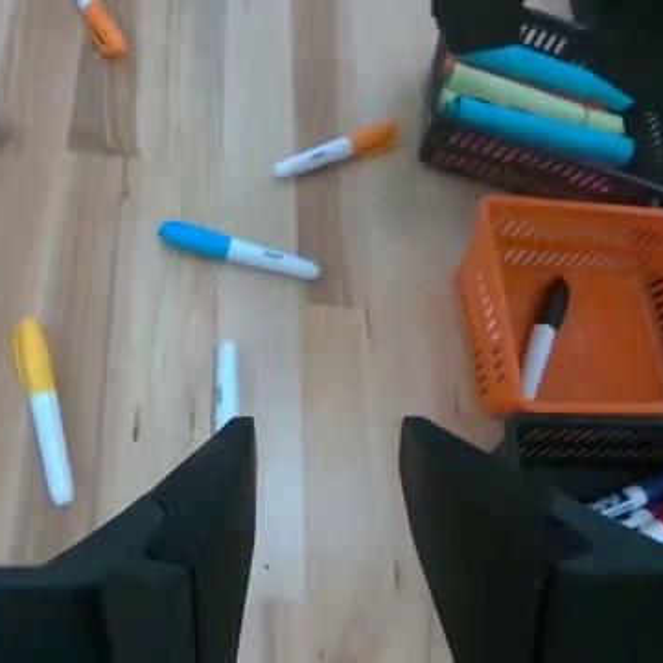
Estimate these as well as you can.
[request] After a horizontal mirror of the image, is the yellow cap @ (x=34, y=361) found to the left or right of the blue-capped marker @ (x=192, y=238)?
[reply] right
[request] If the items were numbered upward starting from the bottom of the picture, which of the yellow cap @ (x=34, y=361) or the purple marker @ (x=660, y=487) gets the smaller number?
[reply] the purple marker
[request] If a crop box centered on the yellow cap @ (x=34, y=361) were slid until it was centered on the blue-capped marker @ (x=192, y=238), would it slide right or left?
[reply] right
